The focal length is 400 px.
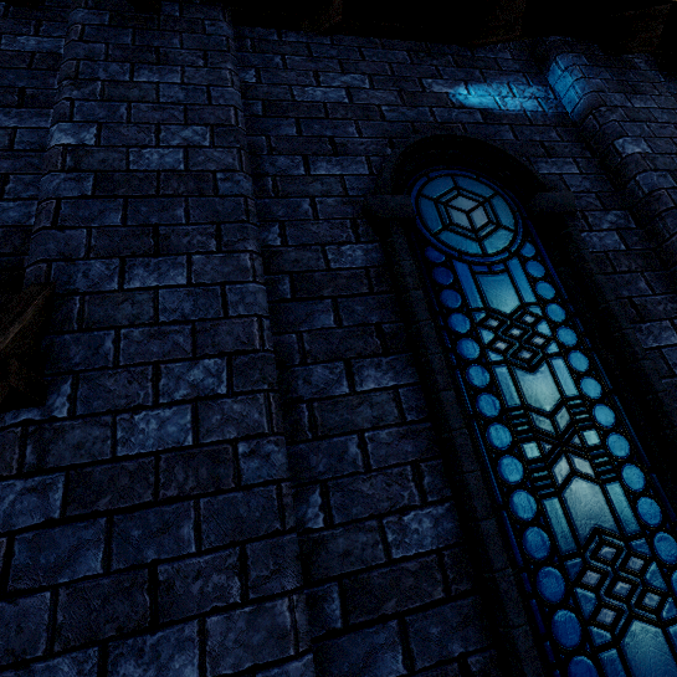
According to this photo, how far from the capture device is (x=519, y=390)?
2166 millimetres

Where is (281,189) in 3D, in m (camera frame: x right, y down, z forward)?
(-0.36, -0.95, 2.52)

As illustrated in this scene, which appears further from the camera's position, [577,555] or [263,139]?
[263,139]

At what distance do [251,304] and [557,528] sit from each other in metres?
1.81

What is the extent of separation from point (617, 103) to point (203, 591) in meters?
4.40

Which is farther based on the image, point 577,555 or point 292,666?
point 577,555

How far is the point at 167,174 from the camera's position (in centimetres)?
217

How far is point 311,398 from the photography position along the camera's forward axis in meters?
1.96

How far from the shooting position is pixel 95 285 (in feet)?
6.02

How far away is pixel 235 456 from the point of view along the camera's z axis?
160 cm

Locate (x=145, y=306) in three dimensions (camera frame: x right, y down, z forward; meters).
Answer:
(-0.86, -0.15, 1.82)

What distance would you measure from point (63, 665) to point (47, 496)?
20.2 inches

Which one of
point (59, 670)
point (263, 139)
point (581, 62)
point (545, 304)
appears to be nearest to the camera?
point (59, 670)

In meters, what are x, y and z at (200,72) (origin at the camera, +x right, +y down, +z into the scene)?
(-0.88, -1.71, 2.57)

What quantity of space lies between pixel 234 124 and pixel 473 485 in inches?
94.2

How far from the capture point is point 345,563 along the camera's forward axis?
1679mm

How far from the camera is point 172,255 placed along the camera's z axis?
1955 mm

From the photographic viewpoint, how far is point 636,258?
2.72 metres

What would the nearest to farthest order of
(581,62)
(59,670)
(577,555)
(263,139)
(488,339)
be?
(59,670), (577,555), (488,339), (263,139), (581,62)

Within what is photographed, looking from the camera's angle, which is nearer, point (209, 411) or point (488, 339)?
point (209, 411)

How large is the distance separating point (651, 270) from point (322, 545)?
2.84m

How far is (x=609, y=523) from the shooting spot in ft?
6.29

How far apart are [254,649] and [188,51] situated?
3274 millimetres
